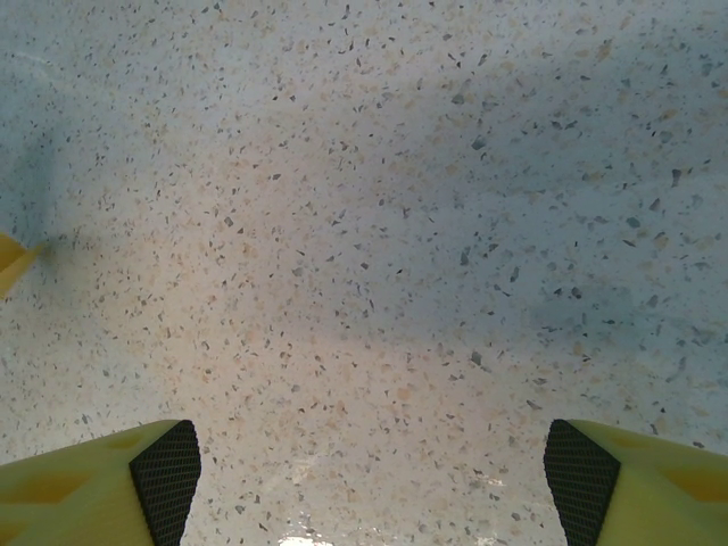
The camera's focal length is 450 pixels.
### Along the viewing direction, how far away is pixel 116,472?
about 6.7 cm

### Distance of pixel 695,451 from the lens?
about 7.2 cm

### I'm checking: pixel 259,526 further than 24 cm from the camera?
no

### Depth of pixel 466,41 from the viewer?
about 14.6 cm

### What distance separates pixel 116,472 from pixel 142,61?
about 20.8 cm

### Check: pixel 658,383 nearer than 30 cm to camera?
yes

